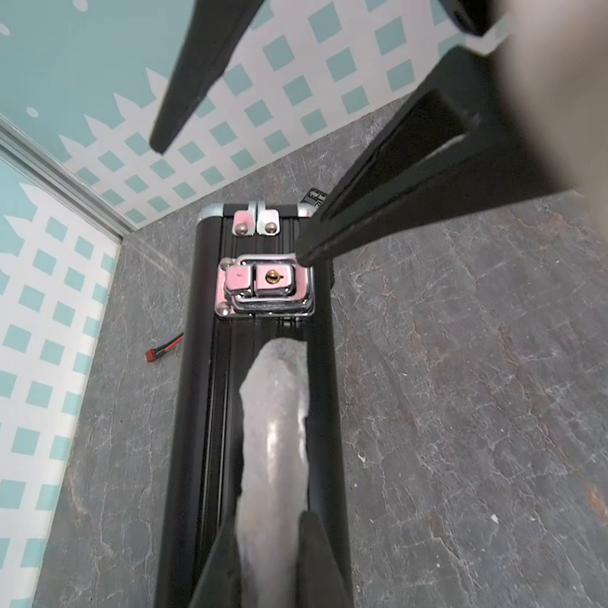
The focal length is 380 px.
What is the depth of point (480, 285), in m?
0.310
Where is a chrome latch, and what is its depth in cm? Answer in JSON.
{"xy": [263, 285], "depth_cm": 14.4}
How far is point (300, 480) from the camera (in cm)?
8.3
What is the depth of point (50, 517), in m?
0.499
